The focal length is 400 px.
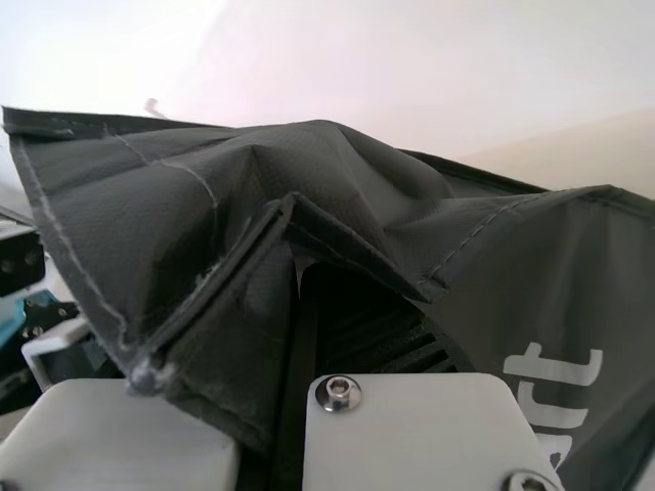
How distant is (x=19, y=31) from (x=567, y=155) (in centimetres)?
86.9

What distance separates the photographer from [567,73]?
43.3 cm

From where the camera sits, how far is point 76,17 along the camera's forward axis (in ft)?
2.051

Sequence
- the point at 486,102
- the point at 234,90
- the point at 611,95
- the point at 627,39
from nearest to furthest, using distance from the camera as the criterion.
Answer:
the point at 627,39
the point at 611,95
the point at 486,102
the point at 234,90

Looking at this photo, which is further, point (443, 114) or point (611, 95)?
point (443, 114)

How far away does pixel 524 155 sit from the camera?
0.545 m

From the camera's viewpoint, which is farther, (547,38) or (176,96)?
(176,96)

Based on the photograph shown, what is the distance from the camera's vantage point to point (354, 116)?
2.080 feet

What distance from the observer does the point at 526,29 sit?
0.404 m

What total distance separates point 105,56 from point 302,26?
0.364 metres

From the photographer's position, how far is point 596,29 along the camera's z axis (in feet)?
1.248

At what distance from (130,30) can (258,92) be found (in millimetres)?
211

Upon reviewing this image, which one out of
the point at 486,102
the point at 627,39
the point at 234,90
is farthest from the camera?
the point at 234,90

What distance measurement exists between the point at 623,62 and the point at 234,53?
48.7 cm

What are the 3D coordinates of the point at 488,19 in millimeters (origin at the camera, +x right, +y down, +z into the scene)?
(165, -232, 410)

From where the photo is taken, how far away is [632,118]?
1.479 ft

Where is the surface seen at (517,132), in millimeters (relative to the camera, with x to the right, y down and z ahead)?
(257, -152, 542)

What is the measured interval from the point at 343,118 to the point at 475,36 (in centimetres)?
25.6

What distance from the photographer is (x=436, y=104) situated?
0.550 m

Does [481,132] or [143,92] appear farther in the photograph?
[143,92]

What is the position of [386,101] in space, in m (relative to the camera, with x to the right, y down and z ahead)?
(0.084, -0.207, 0.581)

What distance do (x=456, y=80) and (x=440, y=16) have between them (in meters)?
0.091

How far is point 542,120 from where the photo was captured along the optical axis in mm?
506
